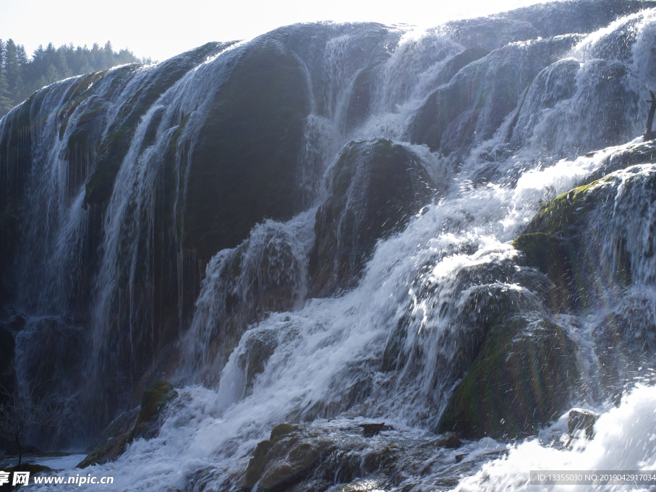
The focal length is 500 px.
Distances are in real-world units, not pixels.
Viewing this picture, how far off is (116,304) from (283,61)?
10.7 m

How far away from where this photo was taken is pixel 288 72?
18.7 meters

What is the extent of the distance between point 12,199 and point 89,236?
8273 mm

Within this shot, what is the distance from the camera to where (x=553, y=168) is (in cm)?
939

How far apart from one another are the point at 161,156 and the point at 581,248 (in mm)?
13899

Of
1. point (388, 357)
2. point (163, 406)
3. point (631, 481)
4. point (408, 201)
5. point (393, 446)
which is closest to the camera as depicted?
point (631, 481)

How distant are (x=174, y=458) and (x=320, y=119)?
12.6m

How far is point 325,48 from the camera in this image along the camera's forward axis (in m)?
19.7

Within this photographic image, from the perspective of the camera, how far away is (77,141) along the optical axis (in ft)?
70.0

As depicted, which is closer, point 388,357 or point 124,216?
point 388,357

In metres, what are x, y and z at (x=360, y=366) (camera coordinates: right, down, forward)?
(0.49, 1.83, 7.56)

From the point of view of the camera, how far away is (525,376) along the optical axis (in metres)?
5.56

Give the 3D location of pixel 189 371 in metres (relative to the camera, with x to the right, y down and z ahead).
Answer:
(-3.73, 3.39, 13.51)

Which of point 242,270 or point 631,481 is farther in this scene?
point 242,270

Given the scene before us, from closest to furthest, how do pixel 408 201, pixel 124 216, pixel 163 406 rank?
pixel 163 406
pixel 408 201
pixel 124 216

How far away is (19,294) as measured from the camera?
21.9m

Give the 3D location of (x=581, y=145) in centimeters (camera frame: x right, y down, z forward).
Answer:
(514, -203, 1007)

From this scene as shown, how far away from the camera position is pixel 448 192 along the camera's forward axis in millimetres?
11458

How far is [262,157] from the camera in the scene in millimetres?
16859

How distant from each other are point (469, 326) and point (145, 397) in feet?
24.1

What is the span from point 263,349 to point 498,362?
5353 millimetres

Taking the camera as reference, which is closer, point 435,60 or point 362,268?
point 362,268

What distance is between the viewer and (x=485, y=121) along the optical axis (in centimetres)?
1299
